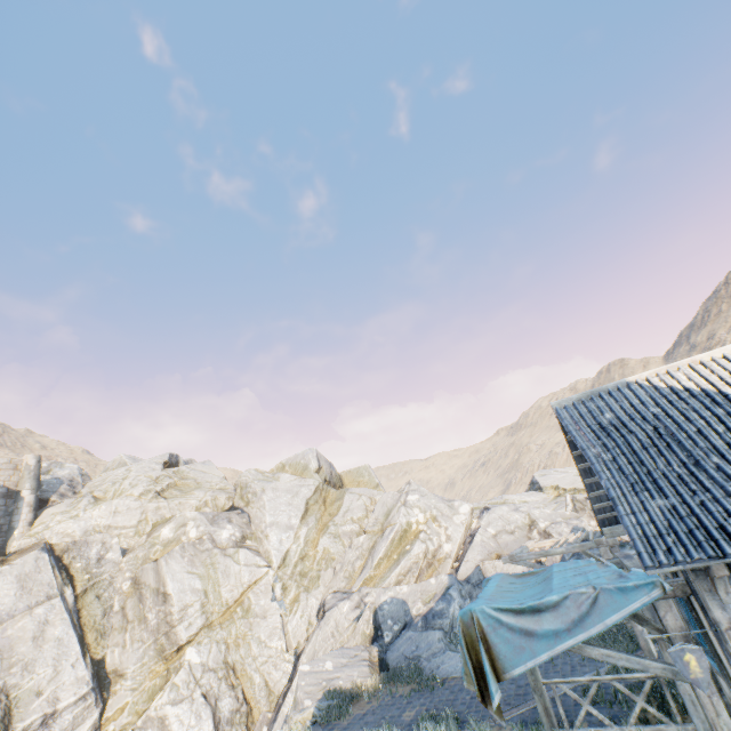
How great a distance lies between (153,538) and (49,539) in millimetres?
6029

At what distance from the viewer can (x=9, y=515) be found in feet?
75.6

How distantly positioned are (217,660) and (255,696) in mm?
2623

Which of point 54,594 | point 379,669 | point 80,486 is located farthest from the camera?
point 80,486

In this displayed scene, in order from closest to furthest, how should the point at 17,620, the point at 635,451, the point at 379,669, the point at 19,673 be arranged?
the point at 635,451 → the point at 379,669 → the point at 19,673 → the point at 17,620

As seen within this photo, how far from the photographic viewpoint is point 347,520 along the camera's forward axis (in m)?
26.0

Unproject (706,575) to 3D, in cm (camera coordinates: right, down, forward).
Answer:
(478, 294, 513)

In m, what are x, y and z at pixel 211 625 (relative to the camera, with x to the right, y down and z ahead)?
(-8.57, 14.50, 20.39)

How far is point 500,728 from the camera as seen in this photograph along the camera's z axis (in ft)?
28.3

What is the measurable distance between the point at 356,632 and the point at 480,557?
717 cm

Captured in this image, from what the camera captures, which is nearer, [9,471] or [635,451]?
[635,451]

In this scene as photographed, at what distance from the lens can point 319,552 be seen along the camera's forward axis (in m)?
23.7

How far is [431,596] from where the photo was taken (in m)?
16.9

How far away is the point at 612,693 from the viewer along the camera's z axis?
8.58 meters

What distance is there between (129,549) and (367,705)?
20445 mm

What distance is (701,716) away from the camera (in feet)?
22.7

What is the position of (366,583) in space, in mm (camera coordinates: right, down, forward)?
(31, 11683, 19625)

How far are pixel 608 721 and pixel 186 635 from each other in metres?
20.4

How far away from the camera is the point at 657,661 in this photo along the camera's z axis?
5531mm

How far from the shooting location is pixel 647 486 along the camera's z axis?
5941mm

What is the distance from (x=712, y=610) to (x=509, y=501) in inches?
1009

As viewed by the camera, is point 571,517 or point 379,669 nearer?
point 379,669

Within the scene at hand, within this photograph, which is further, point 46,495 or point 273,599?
point 46,495
